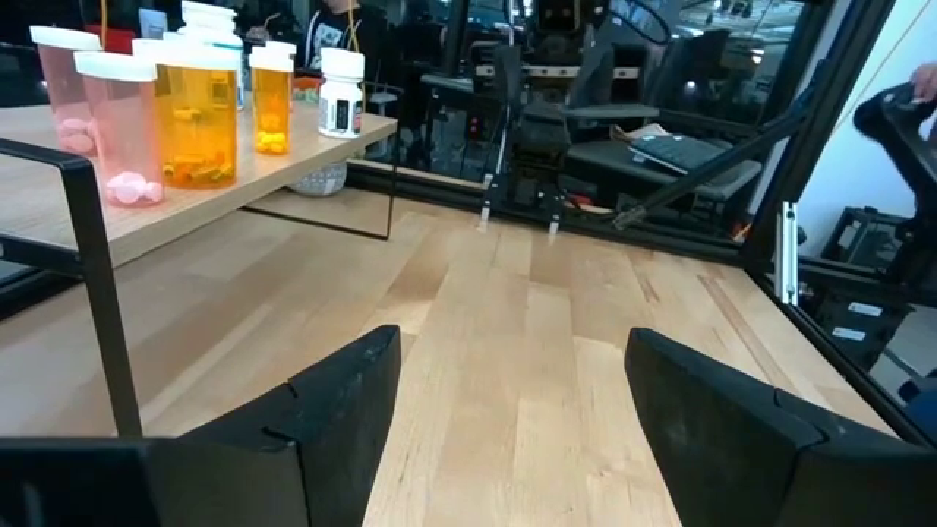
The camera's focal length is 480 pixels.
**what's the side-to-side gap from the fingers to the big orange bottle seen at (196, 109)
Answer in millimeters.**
Approximately 145 millimeters left.

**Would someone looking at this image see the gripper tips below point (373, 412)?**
No.

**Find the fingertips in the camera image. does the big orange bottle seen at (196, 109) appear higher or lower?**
In the camera image, the big orange bottle seen at (196, 109) appears higher than the fingertips.

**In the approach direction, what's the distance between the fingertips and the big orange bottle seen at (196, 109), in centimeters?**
I'd say 14.4 centimeters.

